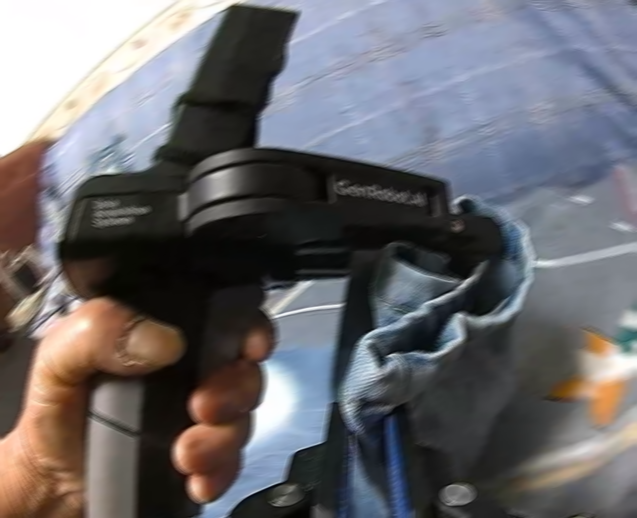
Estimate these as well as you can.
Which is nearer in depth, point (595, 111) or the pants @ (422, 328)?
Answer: the pants @ (422, 328)
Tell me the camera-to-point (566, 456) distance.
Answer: 0.176 metres
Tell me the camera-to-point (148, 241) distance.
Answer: 0.110 metres
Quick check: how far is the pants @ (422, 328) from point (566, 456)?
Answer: 0.143 metres
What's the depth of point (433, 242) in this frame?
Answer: 0.130 metres
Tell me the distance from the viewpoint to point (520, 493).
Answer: 0.173 metres
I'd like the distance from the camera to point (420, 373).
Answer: 0.113 metres
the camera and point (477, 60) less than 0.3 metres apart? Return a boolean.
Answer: false
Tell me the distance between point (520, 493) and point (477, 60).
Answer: 0.487 metres
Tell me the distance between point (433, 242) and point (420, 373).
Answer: 0.043 metres
